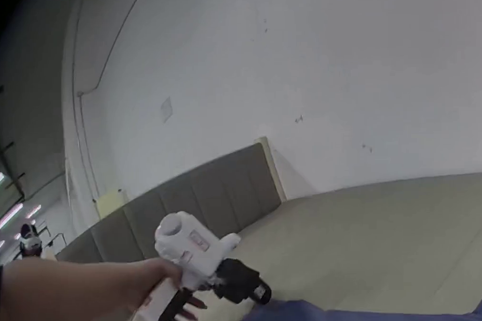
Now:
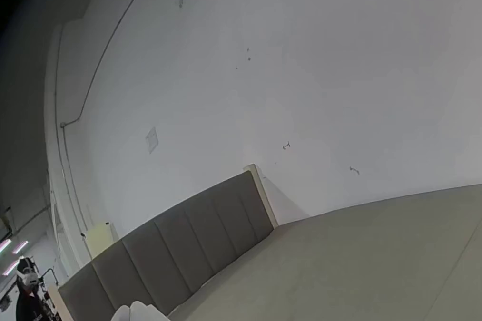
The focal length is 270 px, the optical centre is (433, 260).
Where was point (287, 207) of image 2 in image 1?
[297, 182]
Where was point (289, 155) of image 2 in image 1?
[301, 129]
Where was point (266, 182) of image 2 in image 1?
[276, 155]
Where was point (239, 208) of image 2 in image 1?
[246, 181]
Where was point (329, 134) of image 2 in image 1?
[343, 109]
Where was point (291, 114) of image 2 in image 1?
[306, 87]
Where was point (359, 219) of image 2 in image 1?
[367, 199]
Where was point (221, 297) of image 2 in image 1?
hidden
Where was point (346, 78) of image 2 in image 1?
[365, 51]
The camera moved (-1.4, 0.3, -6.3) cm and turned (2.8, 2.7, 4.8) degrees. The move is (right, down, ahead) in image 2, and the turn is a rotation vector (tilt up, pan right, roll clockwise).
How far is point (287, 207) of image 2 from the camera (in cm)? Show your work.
Same point in image 1: (297, 182)
Lens distortion: too large to triangulate
Depth by eye ~ 133.3 cm
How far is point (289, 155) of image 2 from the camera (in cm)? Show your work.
Same point in image 1: (301, 129)
Lens distortion: too large to triangulate
Depth by eye ~ 117.7 cm
